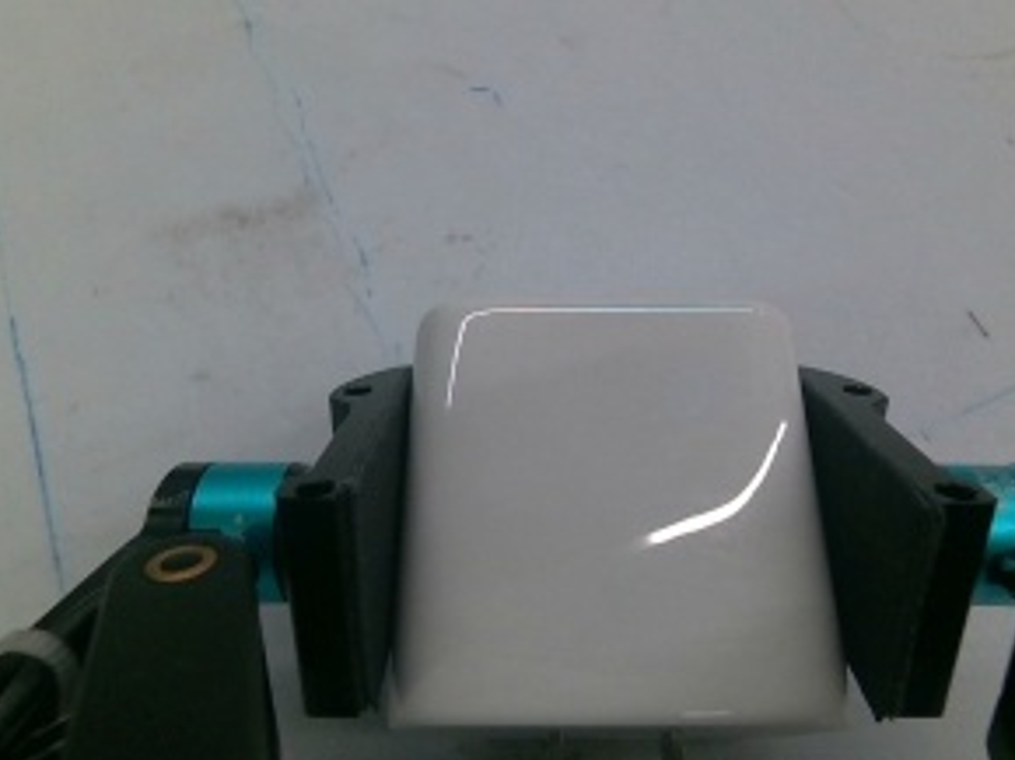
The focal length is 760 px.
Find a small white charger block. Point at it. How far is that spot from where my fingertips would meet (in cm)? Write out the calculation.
Where the fingertips would meet: at (597, 470), depth ≈ 11.4 cm
Small white charger block: at (617, 604), depth ≈ 7.9 cm
Ahead = object depth - fingertip depth = 7.9 - 11.4 = -3.5 cm
Right of the fingertips ≈ -0.1 cm
Down from the fingertips ≈ 1.2 cm
Straight-line distance = √(ahead² + right² + down²) = √((-3.5)² + (-0.1)² + 1.2²) = 3.7 cm
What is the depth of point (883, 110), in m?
0.146
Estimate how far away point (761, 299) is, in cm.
12.7
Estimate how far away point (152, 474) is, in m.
0.112
